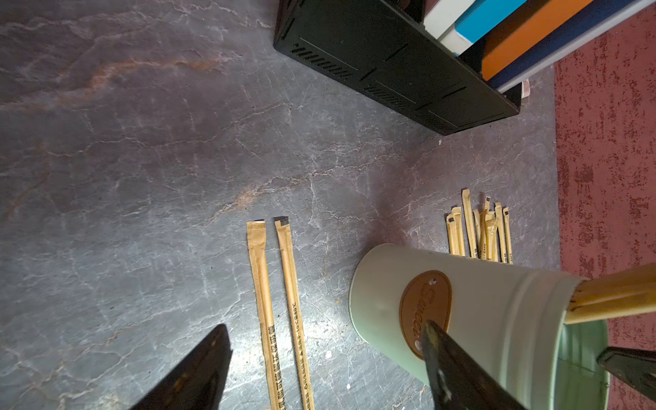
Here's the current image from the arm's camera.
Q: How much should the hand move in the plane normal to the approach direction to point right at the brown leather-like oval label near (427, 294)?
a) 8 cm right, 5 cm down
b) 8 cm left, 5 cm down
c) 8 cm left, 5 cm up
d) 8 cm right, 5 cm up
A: a
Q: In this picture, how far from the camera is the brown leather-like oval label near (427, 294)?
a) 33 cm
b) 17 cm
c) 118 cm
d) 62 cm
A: b
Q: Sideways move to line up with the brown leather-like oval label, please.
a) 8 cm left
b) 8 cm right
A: b
